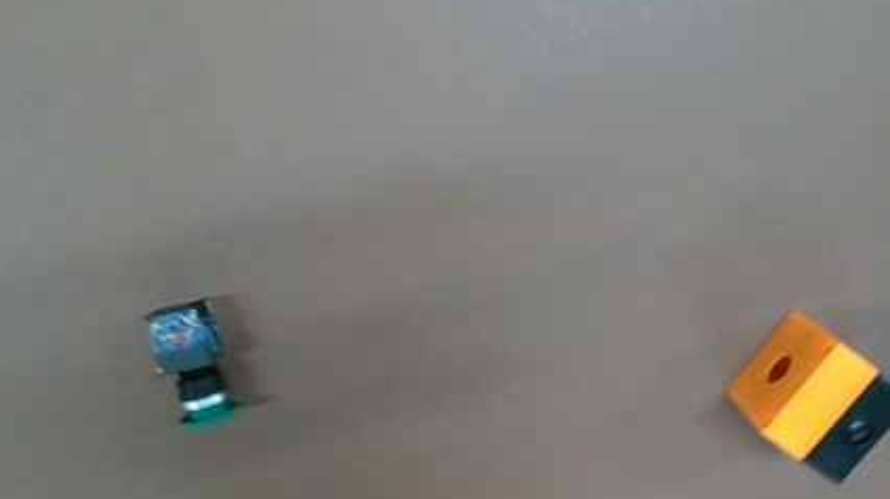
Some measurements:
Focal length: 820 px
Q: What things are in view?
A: A push-button-like part and a two-tone box on a plain surface.
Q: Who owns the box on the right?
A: I can't tell from the photo who owns it.
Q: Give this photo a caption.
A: Two small parts on a grey-brown surface
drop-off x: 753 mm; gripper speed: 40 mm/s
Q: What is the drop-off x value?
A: The drop-off x value is 753 mm.
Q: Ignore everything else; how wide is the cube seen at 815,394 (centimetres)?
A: 9.4 cm
